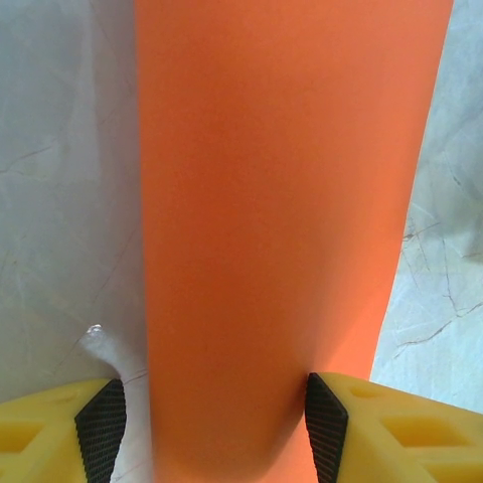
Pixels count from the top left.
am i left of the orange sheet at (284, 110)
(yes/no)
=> Yes
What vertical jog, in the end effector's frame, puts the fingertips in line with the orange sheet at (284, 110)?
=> Up 0.062 m
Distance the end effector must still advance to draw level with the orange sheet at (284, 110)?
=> 0.014 m
